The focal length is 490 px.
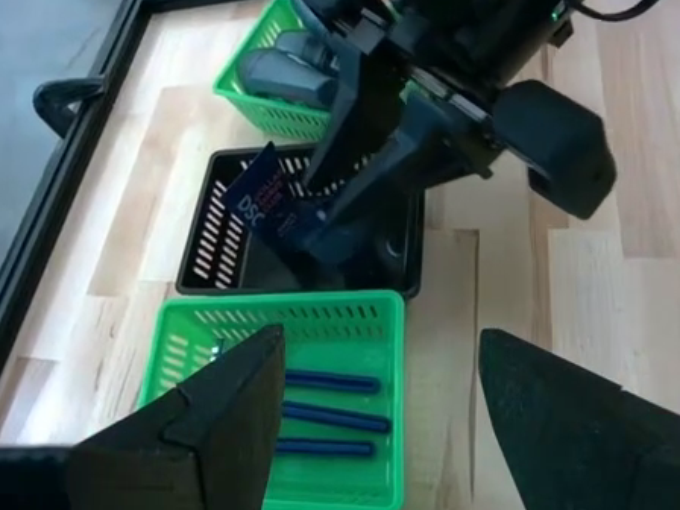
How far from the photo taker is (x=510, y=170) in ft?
1.157

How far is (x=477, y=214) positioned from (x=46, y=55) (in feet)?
8.806

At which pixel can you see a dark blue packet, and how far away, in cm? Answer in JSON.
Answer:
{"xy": [261, 204], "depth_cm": 29.5}

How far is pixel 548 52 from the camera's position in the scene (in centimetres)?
39.4

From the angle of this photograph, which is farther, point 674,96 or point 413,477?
point 674,96

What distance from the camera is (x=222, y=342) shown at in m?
0.329

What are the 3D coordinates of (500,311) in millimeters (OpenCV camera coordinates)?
(101, 36, 309)

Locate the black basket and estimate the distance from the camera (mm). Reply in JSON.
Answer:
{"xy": [214, 234], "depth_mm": 348}

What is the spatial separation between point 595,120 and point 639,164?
19.7cm

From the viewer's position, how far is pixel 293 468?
29.0 cm

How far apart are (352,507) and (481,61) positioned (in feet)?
0.685

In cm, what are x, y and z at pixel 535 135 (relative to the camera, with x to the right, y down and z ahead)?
(7.0, -4.3, 17.6)

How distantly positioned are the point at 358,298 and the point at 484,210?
0.127m

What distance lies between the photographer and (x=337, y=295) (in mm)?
279

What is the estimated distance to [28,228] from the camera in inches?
16.92

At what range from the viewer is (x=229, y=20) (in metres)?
0.516

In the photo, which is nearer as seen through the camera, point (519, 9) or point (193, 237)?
point (519, 9)

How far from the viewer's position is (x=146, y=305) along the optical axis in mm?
378

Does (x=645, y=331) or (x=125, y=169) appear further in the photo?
(x=125, y=169)
